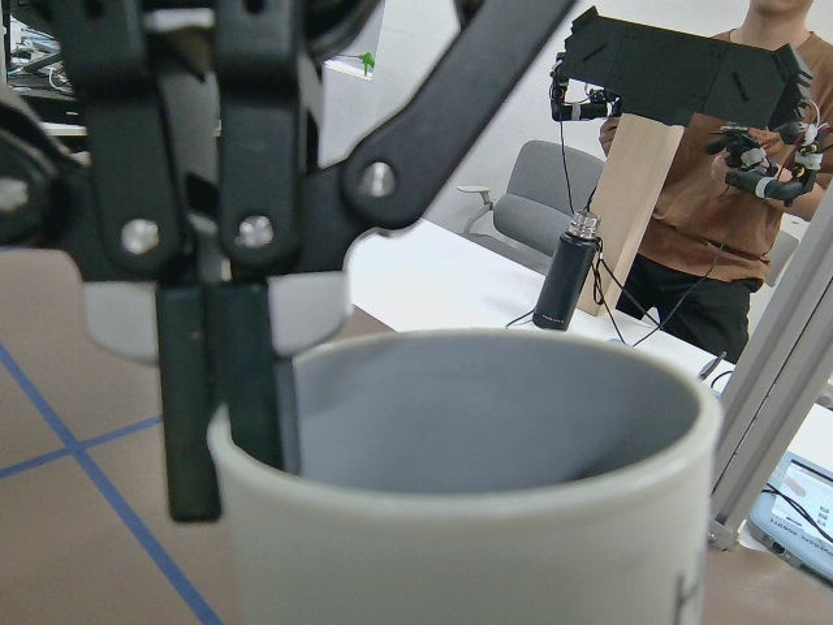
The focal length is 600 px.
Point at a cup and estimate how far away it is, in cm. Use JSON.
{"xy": [496, 547], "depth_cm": 8.2}
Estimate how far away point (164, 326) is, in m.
0.116
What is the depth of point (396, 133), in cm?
11.3
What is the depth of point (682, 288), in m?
1.470
